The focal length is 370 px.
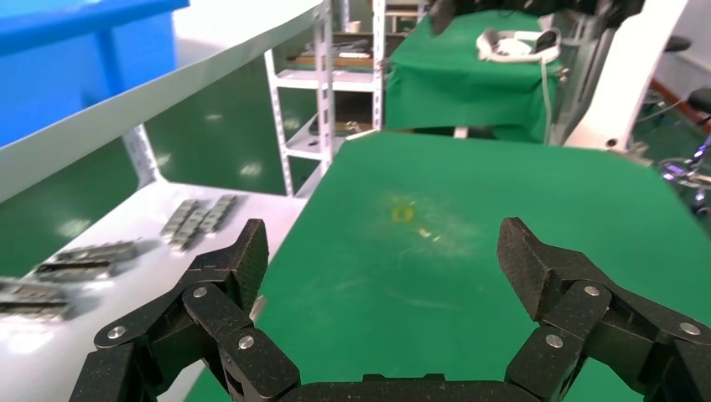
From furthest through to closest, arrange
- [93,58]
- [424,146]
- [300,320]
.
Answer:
[424,146]
[300,320]
[93,58]

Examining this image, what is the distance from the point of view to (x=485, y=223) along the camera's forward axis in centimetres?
55.9

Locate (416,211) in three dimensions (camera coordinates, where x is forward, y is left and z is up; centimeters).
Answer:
(58.2, -9.5, -0.9)

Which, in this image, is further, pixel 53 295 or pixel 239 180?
pixel 239 180

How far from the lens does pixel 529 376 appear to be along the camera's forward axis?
0.076 metres

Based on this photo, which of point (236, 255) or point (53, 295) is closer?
point (236, 255)

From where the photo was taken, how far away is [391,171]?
2.216 feet

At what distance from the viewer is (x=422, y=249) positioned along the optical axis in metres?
0.514

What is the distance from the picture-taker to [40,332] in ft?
1.721

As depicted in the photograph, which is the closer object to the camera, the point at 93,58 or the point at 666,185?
the point at 93,58

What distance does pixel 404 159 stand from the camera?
0.709 meters

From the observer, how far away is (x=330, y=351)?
0.391 m

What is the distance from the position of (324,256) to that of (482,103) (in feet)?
3.437

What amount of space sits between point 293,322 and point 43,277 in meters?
0.480

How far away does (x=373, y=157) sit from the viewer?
0.718 meters

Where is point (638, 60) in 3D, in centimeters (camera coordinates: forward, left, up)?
(157.5, -122.9, 63.2)

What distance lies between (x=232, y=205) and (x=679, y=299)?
29.32 inches

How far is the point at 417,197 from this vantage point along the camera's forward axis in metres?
0.612

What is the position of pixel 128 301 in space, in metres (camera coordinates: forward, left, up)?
(0.570, 0.358, -0.152)

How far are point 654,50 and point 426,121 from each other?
1067mm

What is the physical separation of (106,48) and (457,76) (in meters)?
1.210

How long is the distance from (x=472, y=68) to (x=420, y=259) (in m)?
0.973

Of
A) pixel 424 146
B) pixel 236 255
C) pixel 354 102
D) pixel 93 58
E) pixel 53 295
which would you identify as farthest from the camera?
pixel 354 102
